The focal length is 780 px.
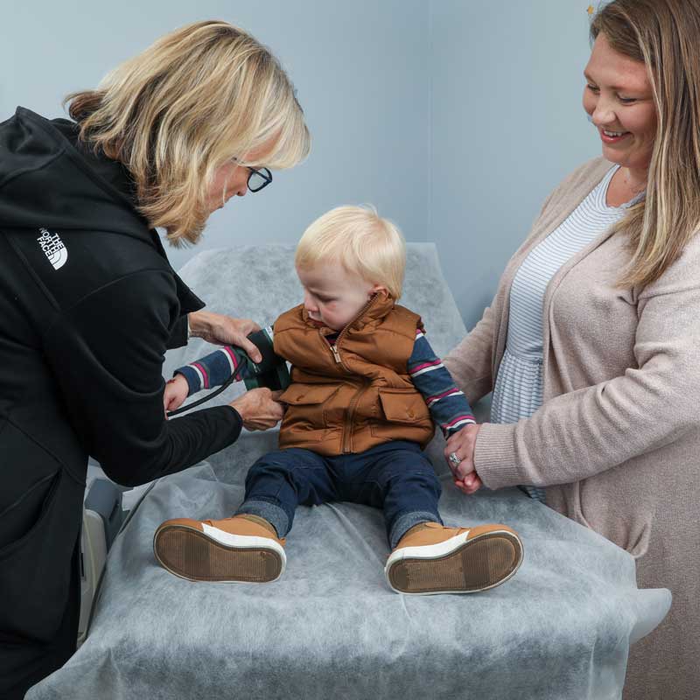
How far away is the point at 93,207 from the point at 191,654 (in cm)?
63

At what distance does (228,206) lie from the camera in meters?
2.60

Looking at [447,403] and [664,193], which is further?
[447,403]

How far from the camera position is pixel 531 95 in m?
2.58

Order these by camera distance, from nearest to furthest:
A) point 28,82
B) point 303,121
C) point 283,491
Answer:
1. point 303,121
2. point 283,491
3. point 28,82

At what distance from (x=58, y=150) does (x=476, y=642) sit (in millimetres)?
888

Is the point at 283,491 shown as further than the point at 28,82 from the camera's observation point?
No

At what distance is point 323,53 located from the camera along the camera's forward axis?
107 inches

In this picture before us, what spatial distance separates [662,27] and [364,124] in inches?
68.1

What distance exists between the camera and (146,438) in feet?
3.69

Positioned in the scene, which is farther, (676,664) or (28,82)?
(28,82)

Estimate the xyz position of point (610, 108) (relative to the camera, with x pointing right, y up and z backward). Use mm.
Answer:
(450, 418, -1350)

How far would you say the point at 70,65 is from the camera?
2.17 meters

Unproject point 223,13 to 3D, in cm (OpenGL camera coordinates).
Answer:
(-39, 105, -244)

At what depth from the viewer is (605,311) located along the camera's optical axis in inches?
52.7

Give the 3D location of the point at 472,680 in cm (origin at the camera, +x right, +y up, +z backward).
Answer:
(18, -48, -112)

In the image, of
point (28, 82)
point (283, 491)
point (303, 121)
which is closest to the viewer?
point (303, 121)

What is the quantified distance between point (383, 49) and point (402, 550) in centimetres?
220

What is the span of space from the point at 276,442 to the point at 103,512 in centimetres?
42

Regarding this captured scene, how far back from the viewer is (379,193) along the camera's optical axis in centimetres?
301

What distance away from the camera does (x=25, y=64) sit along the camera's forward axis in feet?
6.81

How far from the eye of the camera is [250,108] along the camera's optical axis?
1108 millimetres

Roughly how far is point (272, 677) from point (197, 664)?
0.35 ft
